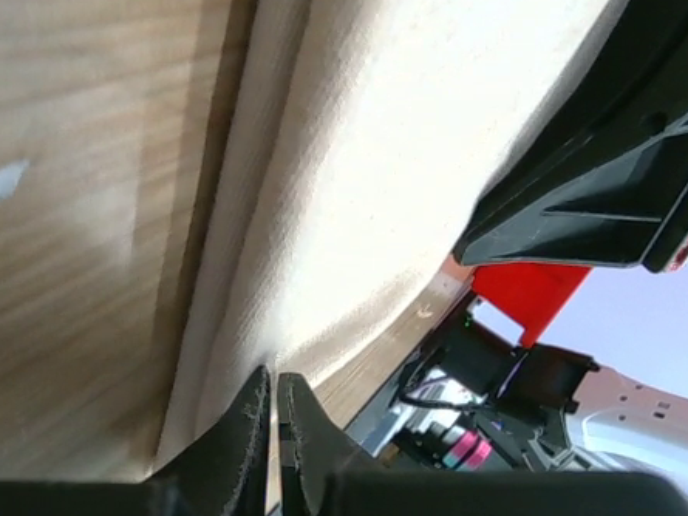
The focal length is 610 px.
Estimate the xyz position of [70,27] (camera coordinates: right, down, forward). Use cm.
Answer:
(-2.3, -2.0, 5.1)

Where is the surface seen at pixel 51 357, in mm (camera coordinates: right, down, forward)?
(-38, 13, 76)

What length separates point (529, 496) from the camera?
1.33 inches

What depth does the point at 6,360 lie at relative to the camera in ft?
0.223

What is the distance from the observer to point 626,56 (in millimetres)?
234

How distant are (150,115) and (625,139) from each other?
201 millimetres

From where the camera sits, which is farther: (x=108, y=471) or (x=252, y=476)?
(x=108, y=471)

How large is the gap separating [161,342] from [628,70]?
20.4 centimetres

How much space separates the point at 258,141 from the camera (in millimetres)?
88

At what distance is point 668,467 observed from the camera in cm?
49.5

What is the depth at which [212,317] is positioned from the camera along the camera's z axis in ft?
0.349

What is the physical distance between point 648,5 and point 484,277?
362mm

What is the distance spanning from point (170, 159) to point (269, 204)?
0.025 meters

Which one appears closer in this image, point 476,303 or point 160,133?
point 160,133

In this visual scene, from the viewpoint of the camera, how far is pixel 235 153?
0.287 ft

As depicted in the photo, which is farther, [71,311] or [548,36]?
[548,36]

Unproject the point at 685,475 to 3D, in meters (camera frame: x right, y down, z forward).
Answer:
(0.270, 0.172, 0.490)

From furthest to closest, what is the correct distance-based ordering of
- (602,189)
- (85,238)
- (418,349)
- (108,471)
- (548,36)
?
(418,349) → (602,189) → (548,36) → (108,471) → (85,238)

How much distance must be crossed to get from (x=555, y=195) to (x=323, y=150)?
0.162 metres

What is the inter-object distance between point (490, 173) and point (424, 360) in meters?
0.382

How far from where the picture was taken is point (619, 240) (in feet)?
0.863

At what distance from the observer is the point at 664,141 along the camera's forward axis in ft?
0.784

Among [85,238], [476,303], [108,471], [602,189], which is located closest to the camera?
[85,238]
